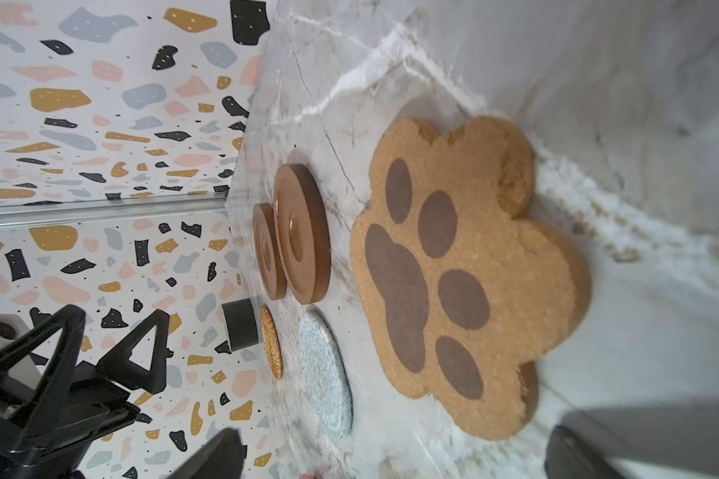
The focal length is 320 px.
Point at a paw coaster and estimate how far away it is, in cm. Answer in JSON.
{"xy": [474, 283], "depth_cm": 10.3}
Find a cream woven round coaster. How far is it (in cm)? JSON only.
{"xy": [268, 330], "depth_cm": 46.7}
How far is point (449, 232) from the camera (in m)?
0.109
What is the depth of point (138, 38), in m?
0.296
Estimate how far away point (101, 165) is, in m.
0.506
